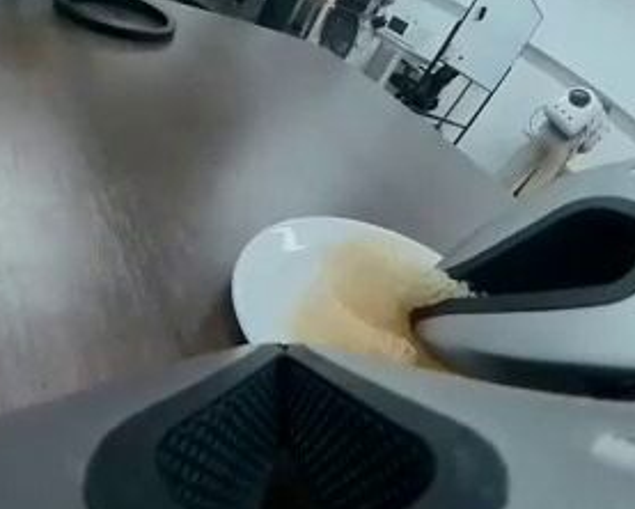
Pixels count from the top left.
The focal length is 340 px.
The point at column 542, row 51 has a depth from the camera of 267.6cm.
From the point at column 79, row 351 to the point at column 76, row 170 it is 9.3cm.
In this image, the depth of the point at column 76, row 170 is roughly 14.1cm.
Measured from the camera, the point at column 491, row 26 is 214.9cm away.
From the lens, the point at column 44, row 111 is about 15.0cm away.
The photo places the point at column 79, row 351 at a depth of 9.9cm.
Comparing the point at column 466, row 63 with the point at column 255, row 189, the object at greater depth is the point at column 466, row 63.
